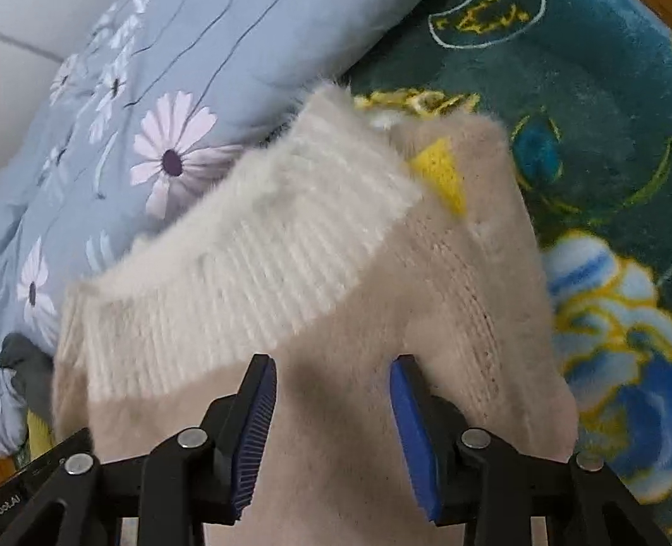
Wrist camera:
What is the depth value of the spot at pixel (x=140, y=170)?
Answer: 14.1 inches
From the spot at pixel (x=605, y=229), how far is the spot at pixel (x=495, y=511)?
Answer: 7.3 inches
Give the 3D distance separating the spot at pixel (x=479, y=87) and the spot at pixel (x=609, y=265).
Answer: 5.7 inches
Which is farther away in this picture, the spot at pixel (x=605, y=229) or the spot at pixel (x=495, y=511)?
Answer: the spot at pixel (x=605, y=229)
